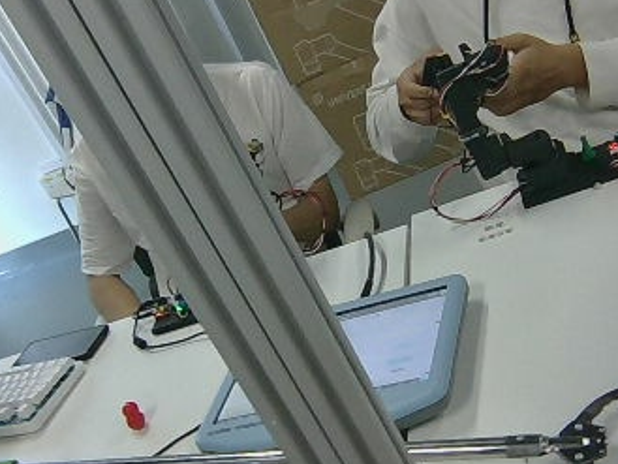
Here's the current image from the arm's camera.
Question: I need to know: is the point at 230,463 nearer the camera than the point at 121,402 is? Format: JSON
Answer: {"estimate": true}

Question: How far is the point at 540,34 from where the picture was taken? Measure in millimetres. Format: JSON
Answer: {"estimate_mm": 1355}

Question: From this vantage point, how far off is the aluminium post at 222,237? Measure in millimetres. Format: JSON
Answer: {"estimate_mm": 438}

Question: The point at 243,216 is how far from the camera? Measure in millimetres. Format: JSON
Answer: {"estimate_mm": 434}

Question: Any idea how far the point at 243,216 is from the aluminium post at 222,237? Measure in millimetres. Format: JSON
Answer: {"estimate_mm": 15}

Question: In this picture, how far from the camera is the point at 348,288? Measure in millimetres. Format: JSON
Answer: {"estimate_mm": 1128}

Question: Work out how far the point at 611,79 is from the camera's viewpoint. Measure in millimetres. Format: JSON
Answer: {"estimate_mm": 1245}

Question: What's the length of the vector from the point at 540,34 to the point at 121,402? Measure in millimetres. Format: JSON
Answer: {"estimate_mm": 832}

